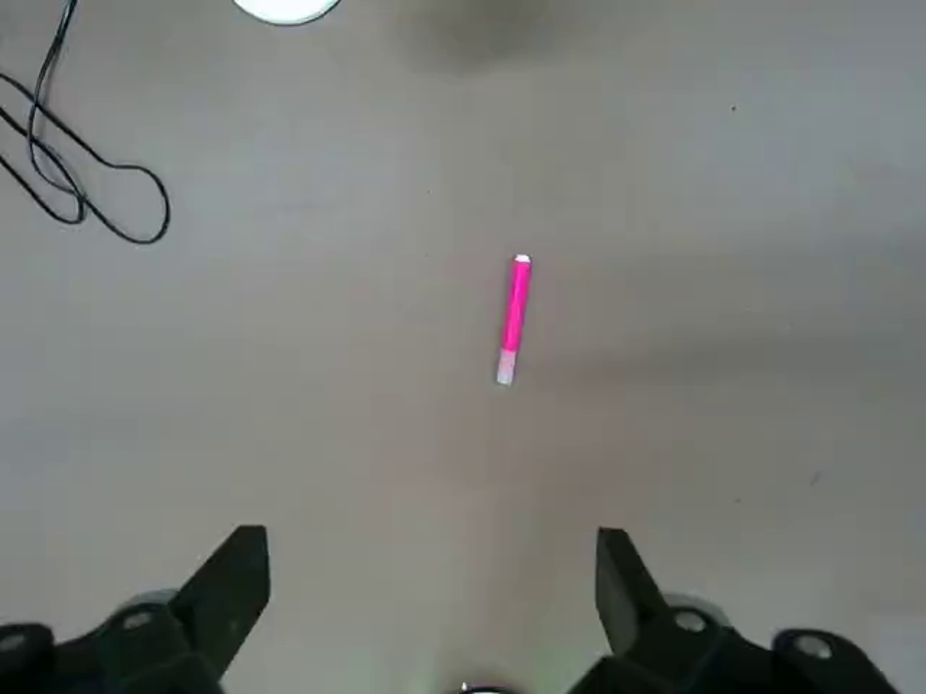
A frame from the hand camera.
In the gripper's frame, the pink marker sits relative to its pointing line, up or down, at 6.4 centimetres up.
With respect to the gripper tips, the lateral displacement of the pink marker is 5.4 centimetres right.
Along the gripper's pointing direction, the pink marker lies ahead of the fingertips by 41.1 centimetres.
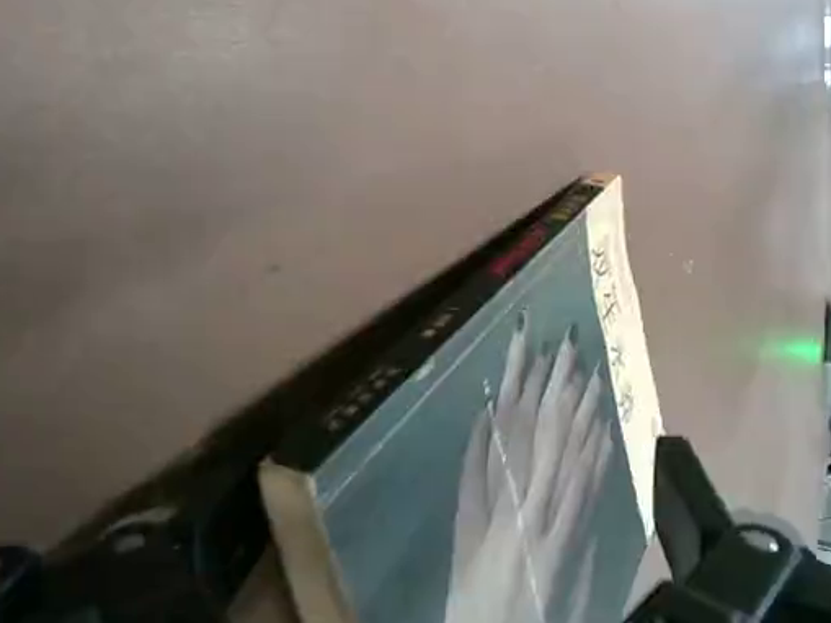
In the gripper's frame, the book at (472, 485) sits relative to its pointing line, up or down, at 1.4 centimetres down.
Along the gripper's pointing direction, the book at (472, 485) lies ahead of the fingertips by 0.6 centimetres.
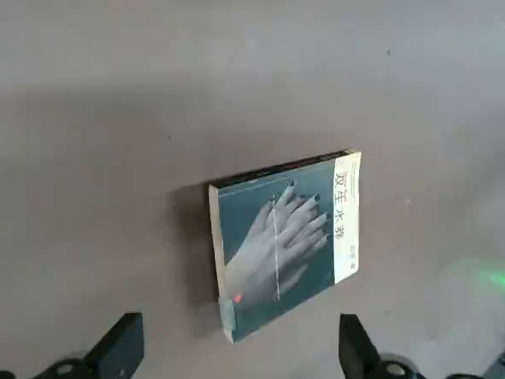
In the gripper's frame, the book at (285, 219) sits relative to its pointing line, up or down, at 1.8 centimetres up.
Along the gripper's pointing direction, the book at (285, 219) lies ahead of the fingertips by 19.5 centimetres.
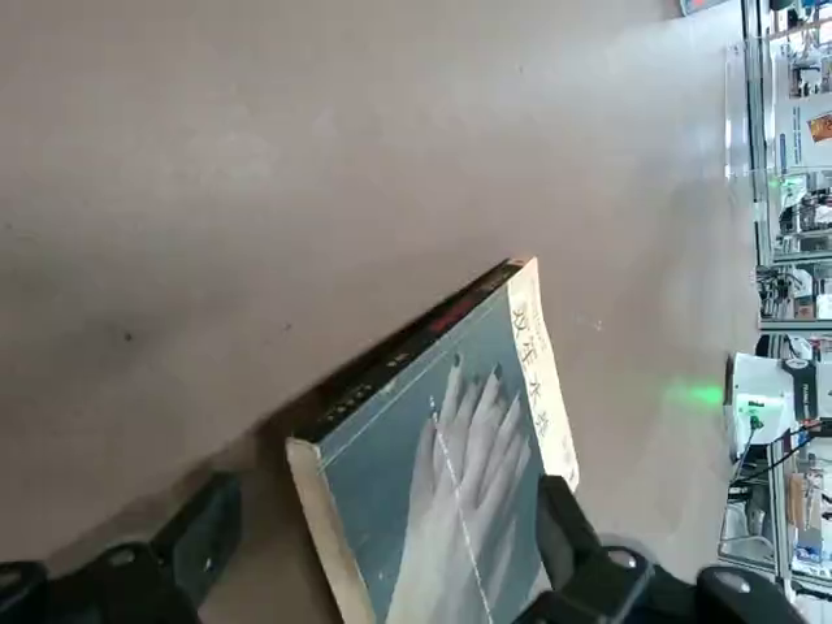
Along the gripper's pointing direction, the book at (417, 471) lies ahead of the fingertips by 3.6 centimetres.
